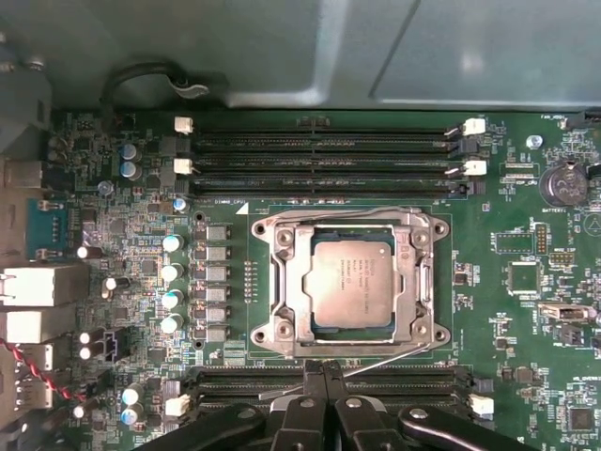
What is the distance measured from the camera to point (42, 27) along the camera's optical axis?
0.127 m

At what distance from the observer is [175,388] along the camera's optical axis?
173 millimetres

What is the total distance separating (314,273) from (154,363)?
0.095 metres

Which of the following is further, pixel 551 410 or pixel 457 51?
pixel 551 410

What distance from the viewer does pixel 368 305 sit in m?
0.186

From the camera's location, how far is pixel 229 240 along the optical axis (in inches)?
7.63

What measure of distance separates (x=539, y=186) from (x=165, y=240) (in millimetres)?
199

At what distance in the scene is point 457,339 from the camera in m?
0.194

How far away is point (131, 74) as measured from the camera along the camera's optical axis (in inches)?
5.98

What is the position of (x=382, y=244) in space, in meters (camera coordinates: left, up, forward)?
(-0.041, -0.007, 0.186)

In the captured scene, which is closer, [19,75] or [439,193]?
[19,75]

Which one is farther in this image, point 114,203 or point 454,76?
point 114,203

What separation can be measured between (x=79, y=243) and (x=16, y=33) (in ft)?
0.334

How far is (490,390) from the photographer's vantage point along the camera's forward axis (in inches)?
6.87

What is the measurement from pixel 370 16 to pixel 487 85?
0.083 metres

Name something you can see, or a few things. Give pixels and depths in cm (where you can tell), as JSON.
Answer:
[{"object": "thin wire lever", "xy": [377, 364]}, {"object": "cpu cover", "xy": [287, 246], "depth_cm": 18.8}, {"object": "motherboard", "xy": [527, 377], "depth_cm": 19.3}]

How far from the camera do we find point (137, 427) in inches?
7.48

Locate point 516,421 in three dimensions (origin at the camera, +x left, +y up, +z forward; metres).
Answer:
(-0.113, -0.101, 0.193)
